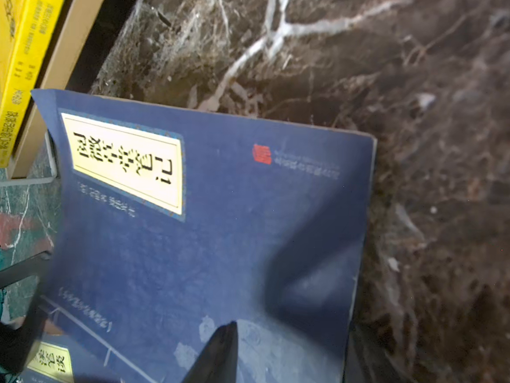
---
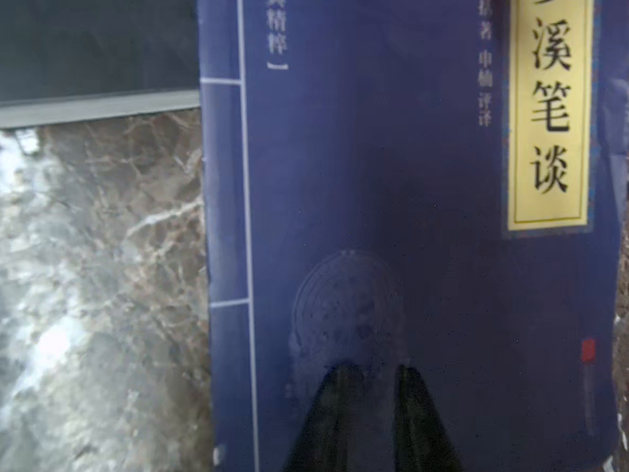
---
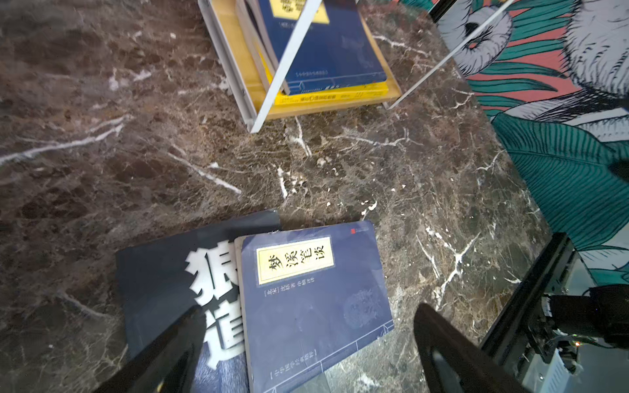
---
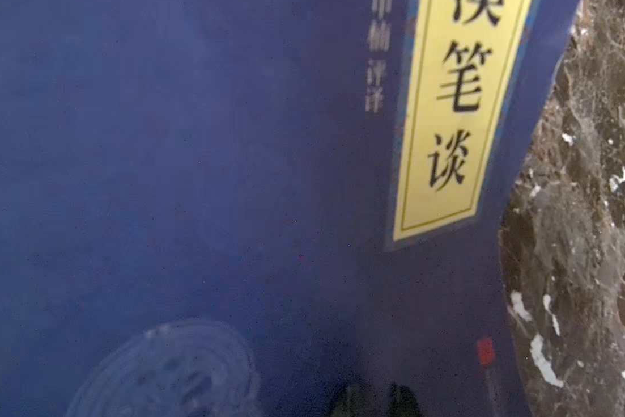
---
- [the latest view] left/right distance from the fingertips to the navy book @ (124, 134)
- Around 3.7 cm to the left.
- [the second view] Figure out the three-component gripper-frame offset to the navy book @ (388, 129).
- 0.7 cm to the right, 5.6 cm up and 3.1 cm forward to reach the navy book @ (388, 129).
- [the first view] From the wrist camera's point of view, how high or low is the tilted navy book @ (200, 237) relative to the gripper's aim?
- Target offset 0.9 cm up.
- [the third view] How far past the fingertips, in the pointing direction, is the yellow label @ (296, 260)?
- Close to 11.5 cm.
